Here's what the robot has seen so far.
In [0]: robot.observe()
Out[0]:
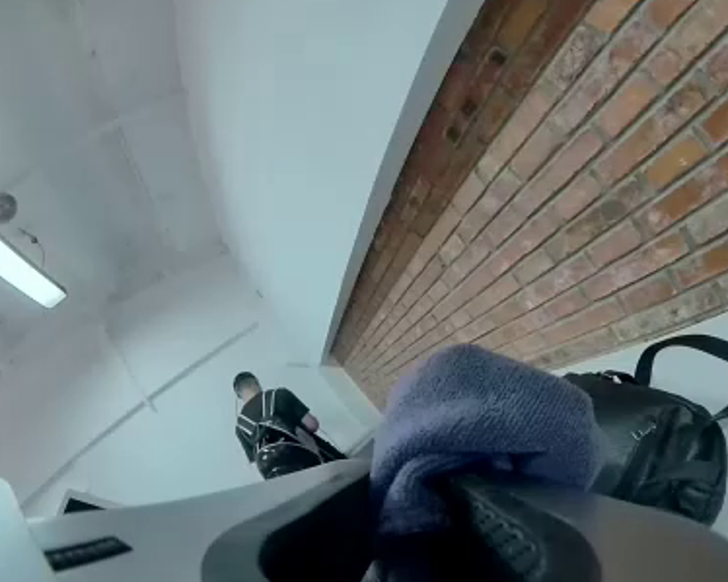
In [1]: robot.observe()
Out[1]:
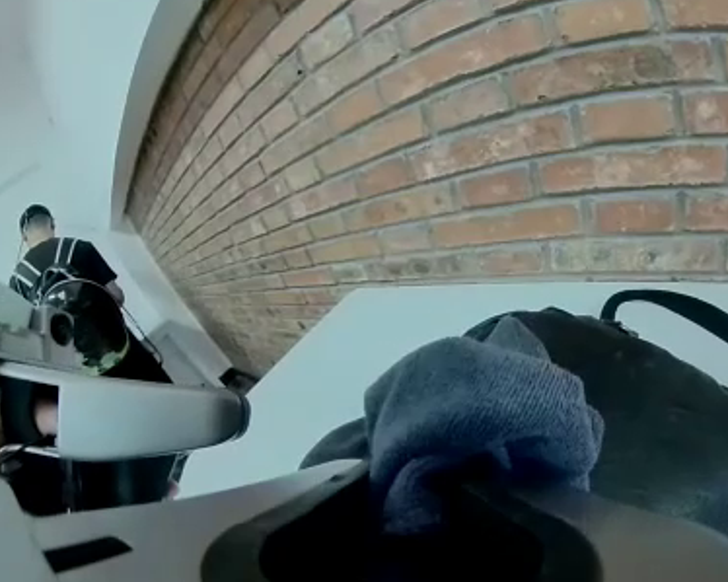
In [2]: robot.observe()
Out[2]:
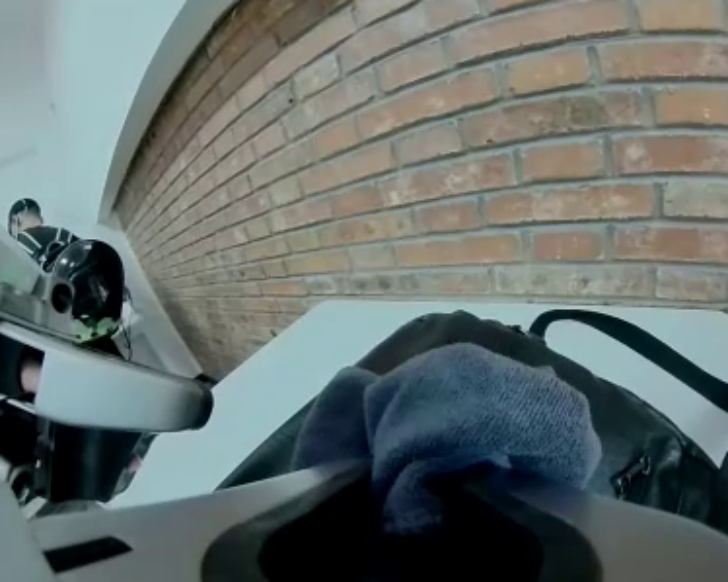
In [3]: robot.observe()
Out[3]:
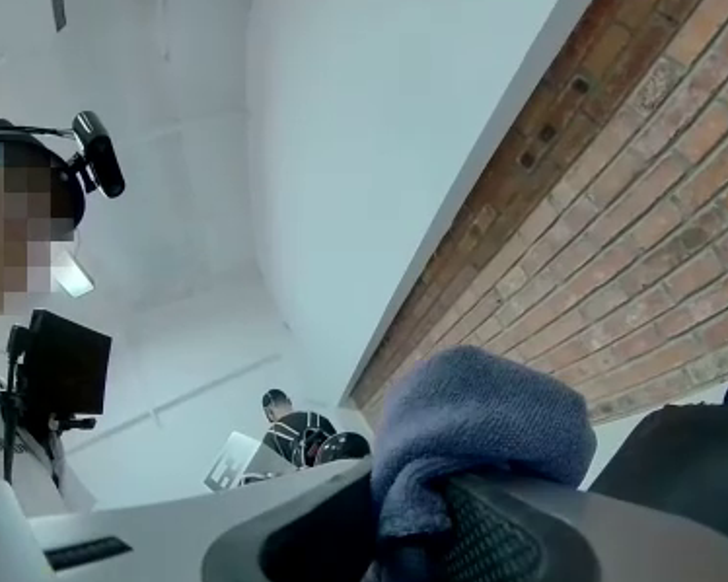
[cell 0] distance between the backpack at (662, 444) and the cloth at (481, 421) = 13.5 in
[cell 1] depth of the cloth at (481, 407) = 3.1 in
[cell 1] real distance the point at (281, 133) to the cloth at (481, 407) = 25.3 in
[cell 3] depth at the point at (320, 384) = 102.1 in
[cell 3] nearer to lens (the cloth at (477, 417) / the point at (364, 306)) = The cloth at (477, 417)
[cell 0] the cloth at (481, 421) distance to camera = 3.1 in
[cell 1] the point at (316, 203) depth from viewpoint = 24.7 in
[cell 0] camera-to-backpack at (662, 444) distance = 7.9 in
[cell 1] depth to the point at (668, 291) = 9.6 in
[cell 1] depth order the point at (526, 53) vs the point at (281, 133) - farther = The point at (281, 133)
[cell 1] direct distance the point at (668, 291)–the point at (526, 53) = 13.0 in
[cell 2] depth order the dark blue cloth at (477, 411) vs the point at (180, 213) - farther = The point at (180, 213)
